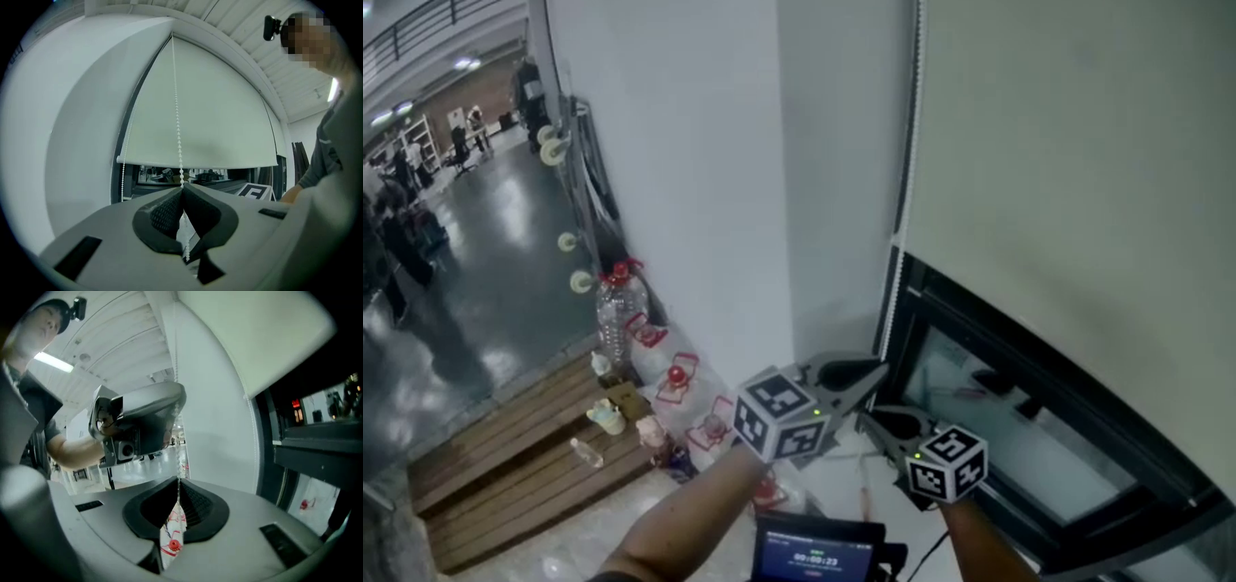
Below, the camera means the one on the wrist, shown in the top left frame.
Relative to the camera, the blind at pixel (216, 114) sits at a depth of 41.9 centimetres.
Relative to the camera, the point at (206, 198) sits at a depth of 6.7 centimetres.
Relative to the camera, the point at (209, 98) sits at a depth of 43.3 centimetres.
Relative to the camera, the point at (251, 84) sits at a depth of 93.2 centimetres.
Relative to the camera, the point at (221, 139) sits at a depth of 39.5 centimetres.
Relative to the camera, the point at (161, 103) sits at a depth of 32.0 centimetres.
